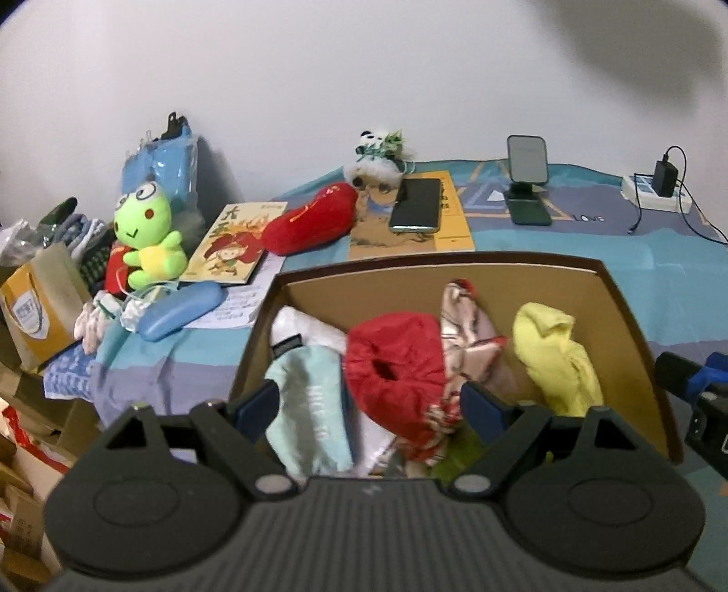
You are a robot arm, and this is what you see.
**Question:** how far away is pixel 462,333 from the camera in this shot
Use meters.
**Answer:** 0.246 m

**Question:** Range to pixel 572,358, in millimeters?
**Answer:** 278 mm

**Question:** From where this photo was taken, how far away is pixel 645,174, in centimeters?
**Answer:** 51.4 cm

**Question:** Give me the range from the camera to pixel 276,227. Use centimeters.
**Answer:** 49.2 cm

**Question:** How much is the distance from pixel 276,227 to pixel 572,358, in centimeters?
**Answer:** 43.3 cm

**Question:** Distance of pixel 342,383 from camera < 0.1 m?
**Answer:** no

